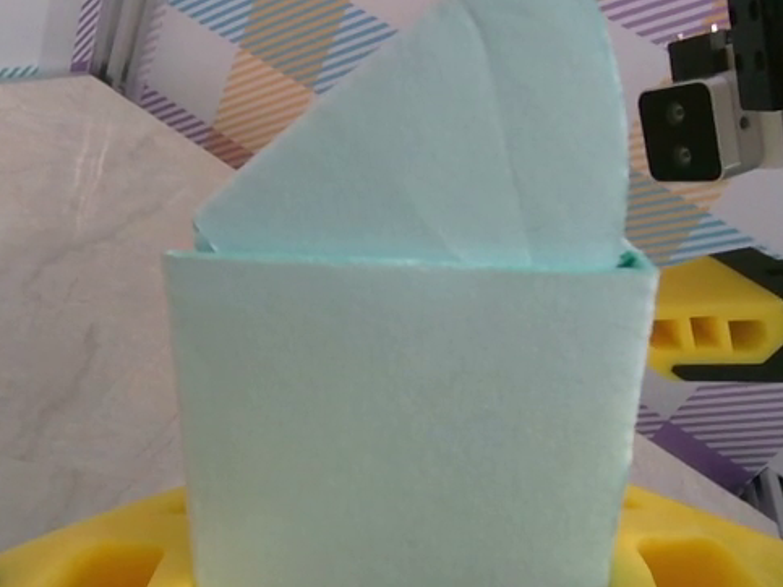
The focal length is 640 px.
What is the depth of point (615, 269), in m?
0.06
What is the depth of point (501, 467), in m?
0.06
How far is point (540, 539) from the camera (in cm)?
6.1
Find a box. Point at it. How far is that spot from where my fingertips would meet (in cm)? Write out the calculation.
Where the fingertips would meet: pixel (396, 509), depth: about 9.3 cm
Box: pixel (401, 428), depth: about 5.9 cm
Forward = object depth - fingertip depth = 5.9 - 9.3 = -3.4 cm
Right of the fingertips: about 0.0 cm
Down from the fingertips: about -2.0 cm
Distance = sqrt(forward^2 + right^2 + down^2) = sqrt((-3.4)^2 + 0.0^2 + (-2.0)^2) = 3.9 cm
